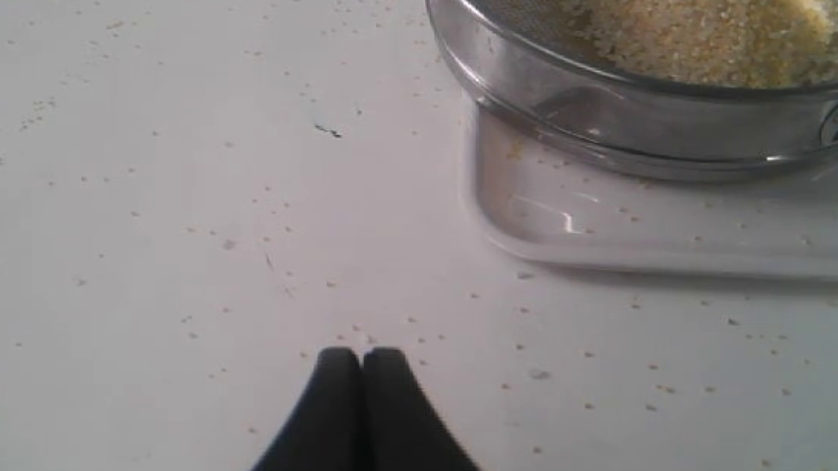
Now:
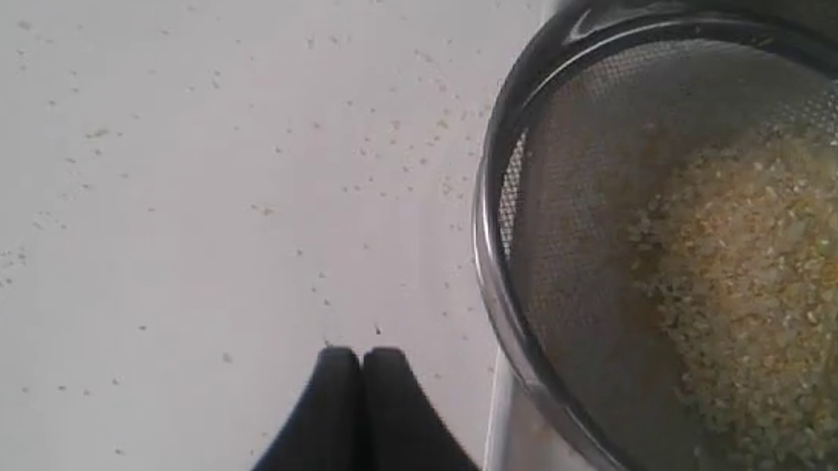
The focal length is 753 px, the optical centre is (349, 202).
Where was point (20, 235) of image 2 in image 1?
[50, 90]
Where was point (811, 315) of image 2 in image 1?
[723, 14]
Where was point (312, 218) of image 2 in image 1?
[297, 52]
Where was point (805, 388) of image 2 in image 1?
[731, 64]
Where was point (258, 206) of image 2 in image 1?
[251, 50]
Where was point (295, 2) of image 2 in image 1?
out of view
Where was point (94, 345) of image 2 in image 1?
[113, 149]
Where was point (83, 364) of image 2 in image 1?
[103, 162]
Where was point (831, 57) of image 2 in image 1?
out of view
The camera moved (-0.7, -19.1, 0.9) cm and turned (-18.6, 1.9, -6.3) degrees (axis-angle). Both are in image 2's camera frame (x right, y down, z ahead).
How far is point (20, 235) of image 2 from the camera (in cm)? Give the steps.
Same point in image 1: (50, 90)
Lens distortion: small
Without the rotation = (50, 90) rotated by (18.6, -1.9, 6.3) degrees = (13, -226)
Disparity in y = -226 - 235 = -461 px
Pixels from centre = -226 - 202 = -428 px
Depth = (focal length × move down - pixels from centre × move ahead) / disparity = (753 × (-19.1) - (-428) × 0.9) / (-461) = (-14382.3 - (-385.2)) / (-461) = -13997.1 / (-461) = 30.4 cm
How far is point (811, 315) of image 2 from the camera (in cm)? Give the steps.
Same point in image 1: (723, 14)
Lens distortion: small
Without the rotation = (723, 14) rotated by (18.6, -1.9, 6.3) degrees = (776, -223)
Disparity in y = -223 - 315 = -538 px
Pixels from centre = -223 - 202 = -425 px
Depth = (focal length × move down - pixels from centre × move ahead) / disparity = (753 × (-19.1) - (-425) × 0.9) / (-538) = (-14382.3 - (-382.5)) / (-538) = -13999.8 / (-538) = 26.0 cm
